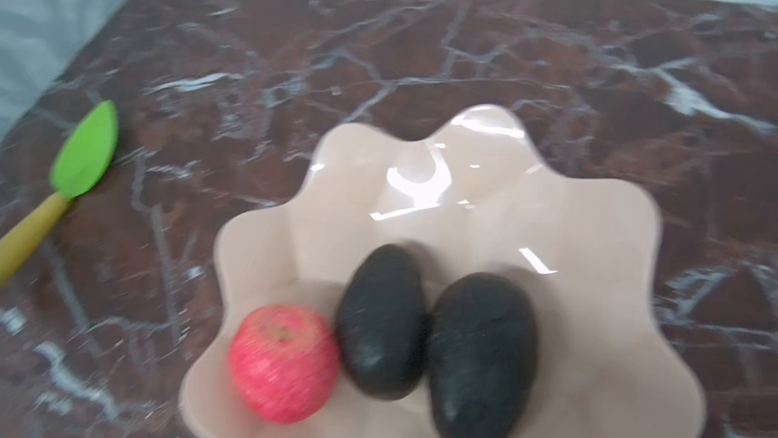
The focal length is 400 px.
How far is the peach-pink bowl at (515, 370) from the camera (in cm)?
19.7
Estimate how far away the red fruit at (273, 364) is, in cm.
20.6
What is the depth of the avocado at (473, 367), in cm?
19.6
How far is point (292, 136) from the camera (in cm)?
37.3
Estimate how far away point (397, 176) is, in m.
0.275
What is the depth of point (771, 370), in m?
0.216
